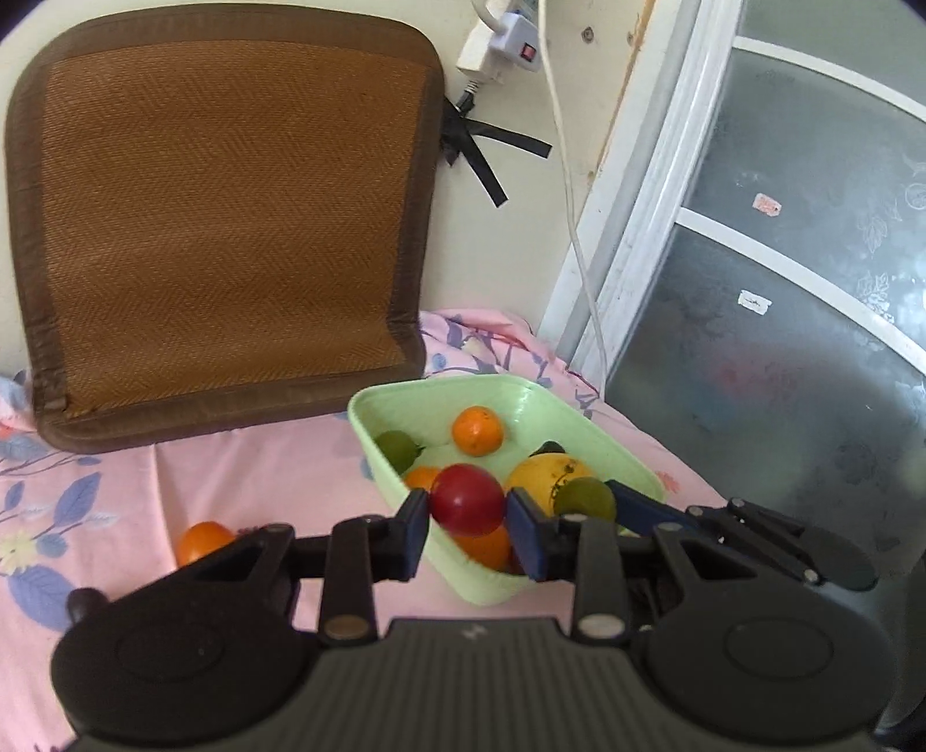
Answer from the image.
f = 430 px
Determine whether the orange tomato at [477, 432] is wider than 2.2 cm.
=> yes
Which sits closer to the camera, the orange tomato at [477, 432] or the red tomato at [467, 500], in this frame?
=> The closer one is the red tomato.
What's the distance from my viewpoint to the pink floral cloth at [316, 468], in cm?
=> It's 27.5 cm away.
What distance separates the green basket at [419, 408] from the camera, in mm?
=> About 310 mm.
